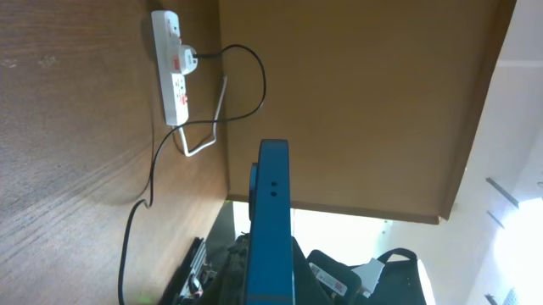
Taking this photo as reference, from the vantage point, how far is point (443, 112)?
81.3 cm

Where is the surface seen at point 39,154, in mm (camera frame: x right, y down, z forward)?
(-240, 1, 281)

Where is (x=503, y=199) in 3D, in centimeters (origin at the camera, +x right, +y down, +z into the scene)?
(205.5, 41.2, 241.8)

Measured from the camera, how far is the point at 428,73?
78.1 centimetres

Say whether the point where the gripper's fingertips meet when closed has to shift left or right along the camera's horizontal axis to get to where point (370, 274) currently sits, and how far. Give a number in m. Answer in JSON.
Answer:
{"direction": "right", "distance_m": 0.076}

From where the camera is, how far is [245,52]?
0.85 meters

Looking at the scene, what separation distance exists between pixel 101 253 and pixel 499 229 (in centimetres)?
323.3

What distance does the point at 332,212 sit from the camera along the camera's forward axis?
1008 mm

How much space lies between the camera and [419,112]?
826mm

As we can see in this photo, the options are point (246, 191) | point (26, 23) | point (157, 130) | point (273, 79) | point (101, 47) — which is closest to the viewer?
point (26, 23)

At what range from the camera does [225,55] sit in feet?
2.84

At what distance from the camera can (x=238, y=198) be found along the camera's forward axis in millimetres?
1063

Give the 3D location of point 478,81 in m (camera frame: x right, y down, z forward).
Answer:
(0.583, -0.202, 0.768)

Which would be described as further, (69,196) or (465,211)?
(465,211)

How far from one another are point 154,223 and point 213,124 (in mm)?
374

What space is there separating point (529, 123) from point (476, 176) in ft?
1.82

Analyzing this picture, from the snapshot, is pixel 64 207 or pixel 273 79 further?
pixel 273 79

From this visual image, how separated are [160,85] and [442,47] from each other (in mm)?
737

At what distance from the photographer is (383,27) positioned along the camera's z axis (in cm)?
76.0

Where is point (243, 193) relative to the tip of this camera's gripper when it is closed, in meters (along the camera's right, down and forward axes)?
(-0.110, 0.121, 0.960)

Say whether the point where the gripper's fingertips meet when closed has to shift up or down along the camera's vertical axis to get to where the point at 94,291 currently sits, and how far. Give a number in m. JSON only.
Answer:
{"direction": "down", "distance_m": 0.153}

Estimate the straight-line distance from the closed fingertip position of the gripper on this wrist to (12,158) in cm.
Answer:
29.2

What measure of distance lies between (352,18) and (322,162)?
44.8cm

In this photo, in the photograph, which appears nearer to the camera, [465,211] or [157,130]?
[157,130]

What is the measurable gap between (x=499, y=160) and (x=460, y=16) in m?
2.16

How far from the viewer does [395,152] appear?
2.903 ft

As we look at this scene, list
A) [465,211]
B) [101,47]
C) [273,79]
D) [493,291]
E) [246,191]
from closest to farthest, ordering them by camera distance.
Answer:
[101,47] < [273,79] < [246,191] < [465,211] < [493,291]
